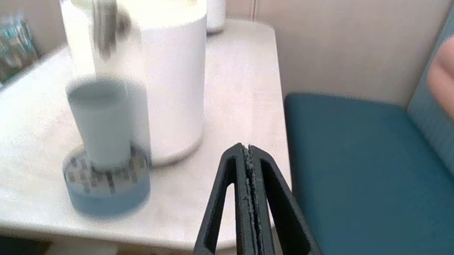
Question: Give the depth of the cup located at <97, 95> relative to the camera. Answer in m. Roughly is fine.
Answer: approx. 0.45 m

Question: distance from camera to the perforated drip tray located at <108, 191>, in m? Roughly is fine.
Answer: approx. 0.45 m

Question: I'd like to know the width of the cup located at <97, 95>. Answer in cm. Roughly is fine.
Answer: approx. 7 cm

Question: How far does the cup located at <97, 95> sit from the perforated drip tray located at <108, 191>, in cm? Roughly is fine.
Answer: approx. 13 cm

